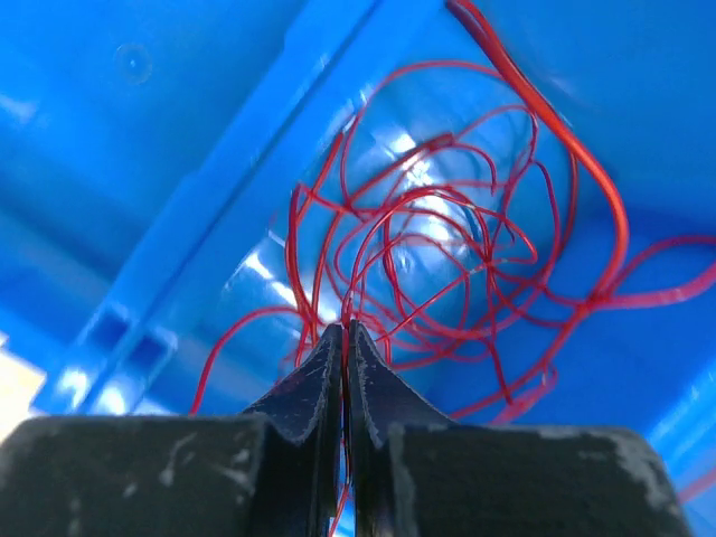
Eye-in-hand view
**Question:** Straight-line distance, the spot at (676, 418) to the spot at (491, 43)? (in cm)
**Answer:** 16.7 centimeters

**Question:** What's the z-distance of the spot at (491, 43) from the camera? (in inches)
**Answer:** 7.8 inches

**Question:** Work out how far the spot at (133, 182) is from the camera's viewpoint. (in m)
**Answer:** 0.206 meters

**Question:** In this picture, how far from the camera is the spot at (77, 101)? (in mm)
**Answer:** 194 millimeters

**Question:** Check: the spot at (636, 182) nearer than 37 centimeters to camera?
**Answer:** Yes

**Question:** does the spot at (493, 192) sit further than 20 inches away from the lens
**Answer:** No

